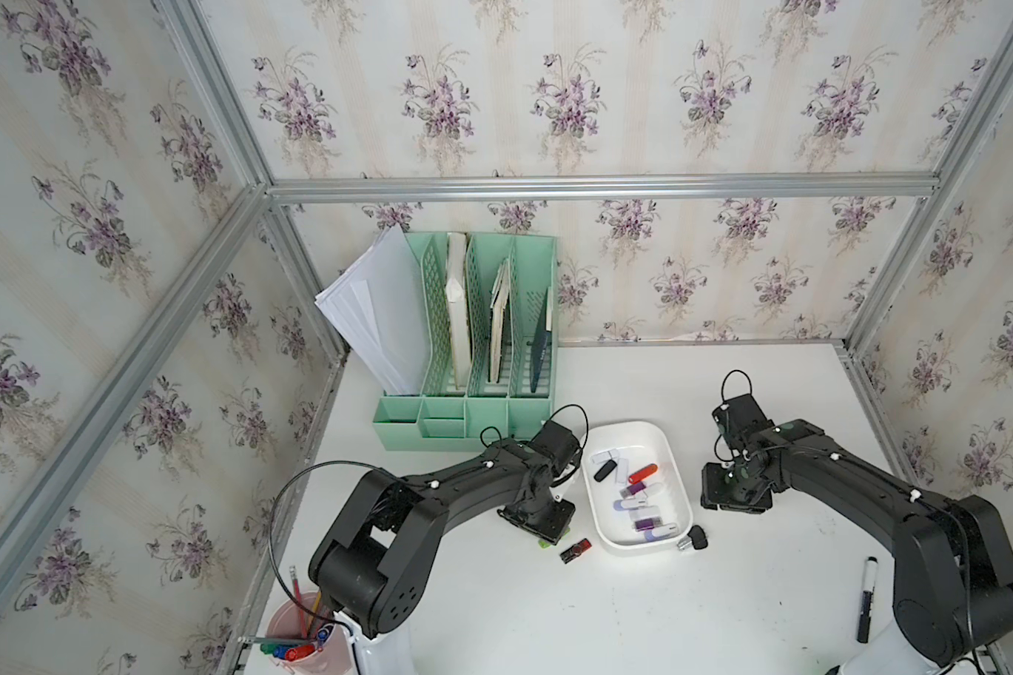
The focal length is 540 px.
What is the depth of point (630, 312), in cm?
121.6
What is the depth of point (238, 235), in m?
0.849
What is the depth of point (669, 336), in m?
1.273
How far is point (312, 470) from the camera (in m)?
0.480
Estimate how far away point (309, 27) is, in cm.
79.3
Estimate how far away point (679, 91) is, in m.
0.882
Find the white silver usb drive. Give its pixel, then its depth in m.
(474, 555), 0.913 m
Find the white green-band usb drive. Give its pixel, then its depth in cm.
(555, 596), 87.1 cm
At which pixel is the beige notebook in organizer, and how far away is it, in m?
(505, 275), 1.067 m
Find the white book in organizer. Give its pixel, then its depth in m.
(456, 290), 0.940 m
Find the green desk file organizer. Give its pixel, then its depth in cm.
(488, 311), 100.4 cm
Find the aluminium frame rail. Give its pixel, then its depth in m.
(278, 189), 0.960 m
